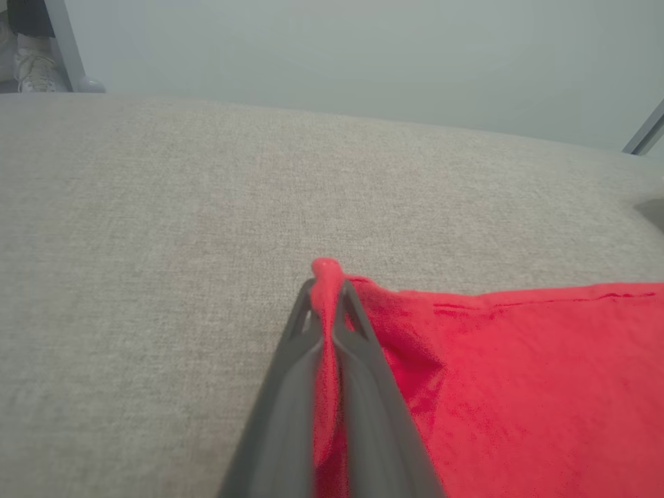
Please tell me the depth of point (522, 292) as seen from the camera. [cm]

14.4

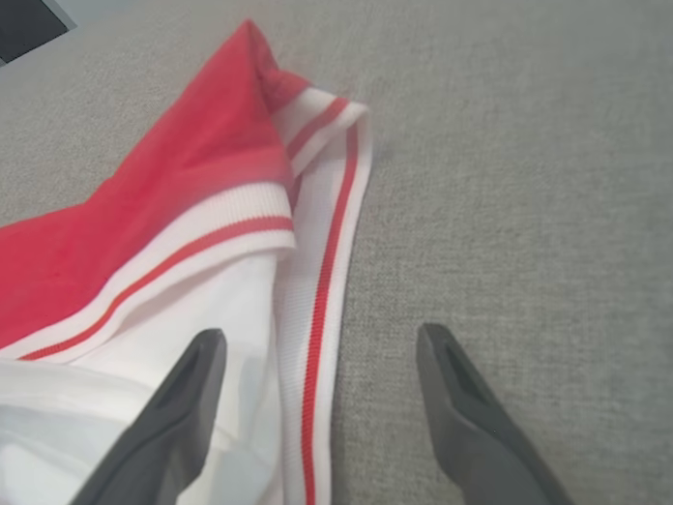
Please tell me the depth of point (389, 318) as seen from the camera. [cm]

12.5

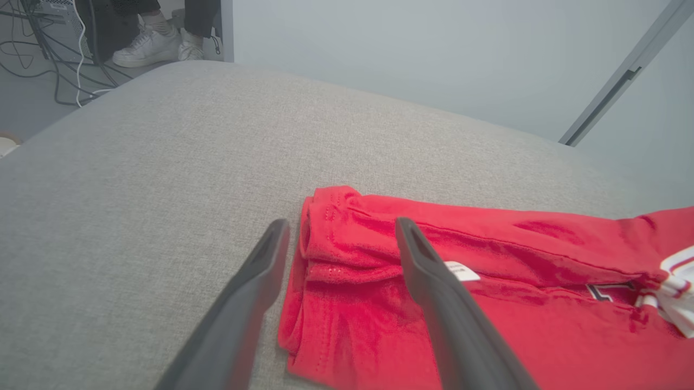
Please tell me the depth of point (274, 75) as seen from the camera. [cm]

39.5

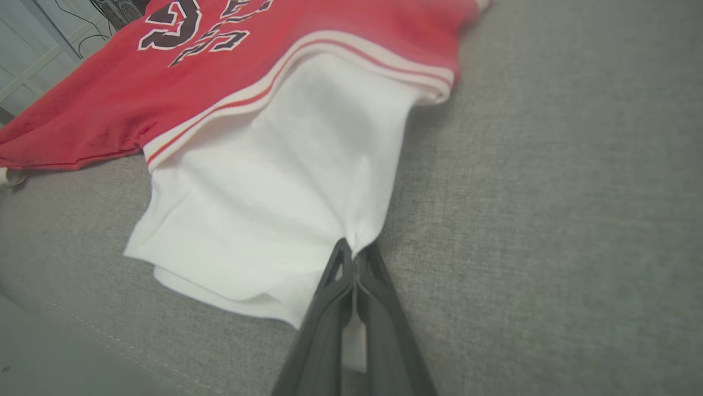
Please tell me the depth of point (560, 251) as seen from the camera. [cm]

7.3

